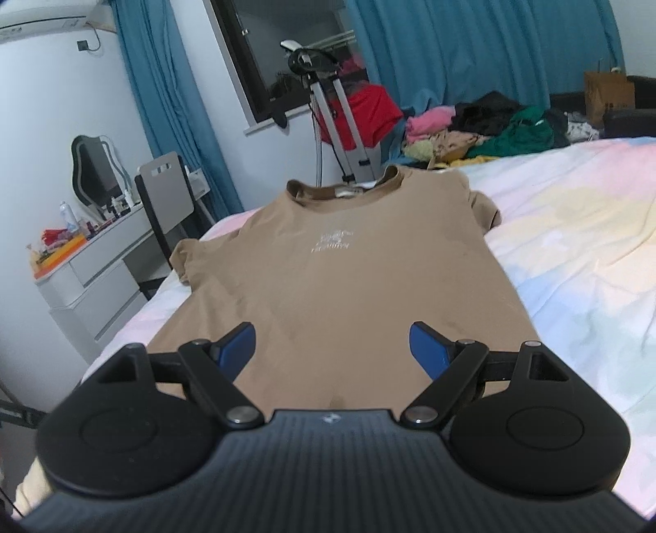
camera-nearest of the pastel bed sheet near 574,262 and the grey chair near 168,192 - the pastel bed sheet
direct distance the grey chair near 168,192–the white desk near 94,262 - 50.8 centimeters
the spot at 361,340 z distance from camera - 27.1 centimeters
